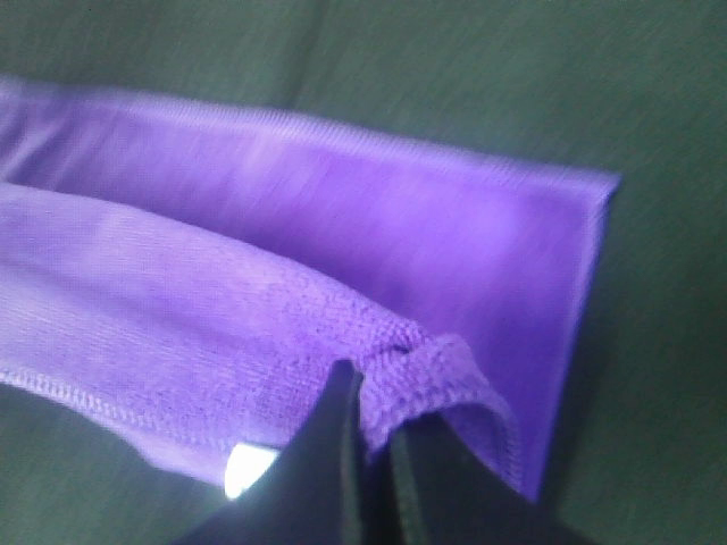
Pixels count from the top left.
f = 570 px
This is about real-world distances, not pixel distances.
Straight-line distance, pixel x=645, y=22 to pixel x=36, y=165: 11.8 in.
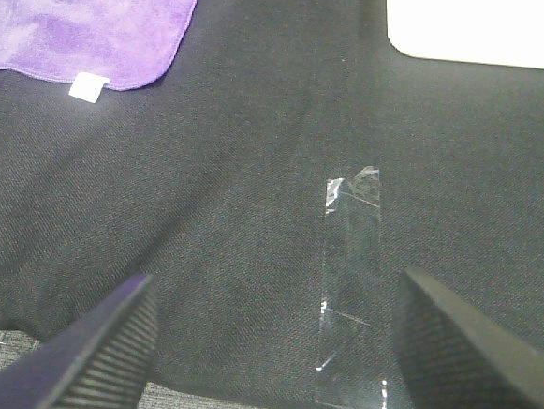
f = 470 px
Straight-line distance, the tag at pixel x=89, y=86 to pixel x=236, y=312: 10.4 in.
